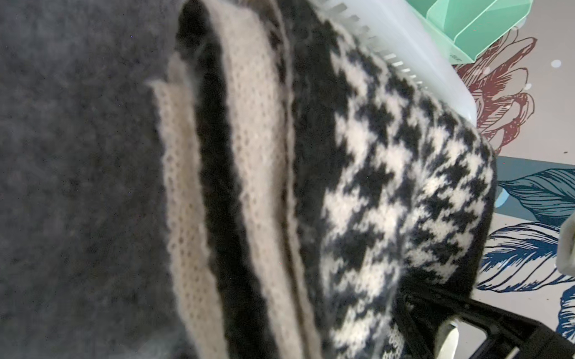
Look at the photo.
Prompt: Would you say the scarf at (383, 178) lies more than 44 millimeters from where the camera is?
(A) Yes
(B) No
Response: A

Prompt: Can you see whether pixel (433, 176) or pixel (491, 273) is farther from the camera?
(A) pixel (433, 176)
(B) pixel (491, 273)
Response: B

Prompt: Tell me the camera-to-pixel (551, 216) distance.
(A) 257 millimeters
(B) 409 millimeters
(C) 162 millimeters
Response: B

